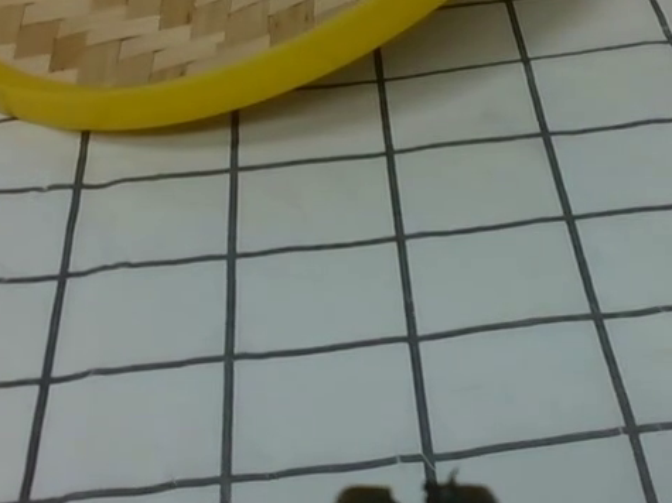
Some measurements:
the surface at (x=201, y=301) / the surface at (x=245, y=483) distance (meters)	0.06
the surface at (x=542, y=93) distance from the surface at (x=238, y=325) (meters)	0.13
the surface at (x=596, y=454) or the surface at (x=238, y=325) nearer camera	surface at (x=596, y=454)
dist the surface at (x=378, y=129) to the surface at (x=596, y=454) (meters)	0.14
